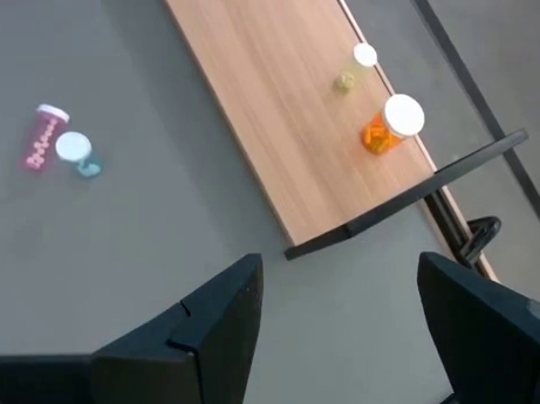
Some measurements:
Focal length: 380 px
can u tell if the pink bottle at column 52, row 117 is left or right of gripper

left

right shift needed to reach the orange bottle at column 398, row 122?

yes

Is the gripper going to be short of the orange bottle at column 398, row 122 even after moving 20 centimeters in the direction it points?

yes

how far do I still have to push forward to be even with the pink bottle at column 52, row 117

around 11.3 inches

